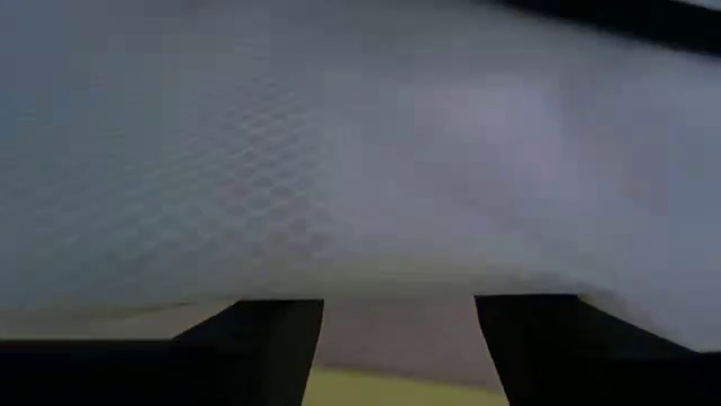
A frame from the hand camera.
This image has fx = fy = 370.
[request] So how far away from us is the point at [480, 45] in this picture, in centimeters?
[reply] It's roughly 15.9 centimeters from the lens.
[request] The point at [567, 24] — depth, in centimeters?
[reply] Estimated at 16.3 centimeters.
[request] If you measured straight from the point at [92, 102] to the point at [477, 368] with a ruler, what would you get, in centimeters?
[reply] Roughly 17.9 centimeters.
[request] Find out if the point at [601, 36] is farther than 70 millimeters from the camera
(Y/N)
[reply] Y
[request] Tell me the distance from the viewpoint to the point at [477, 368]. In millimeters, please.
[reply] I'd estimate 145 millimeters.
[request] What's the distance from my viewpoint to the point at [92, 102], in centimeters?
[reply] 13.5 centimeters from the camera.
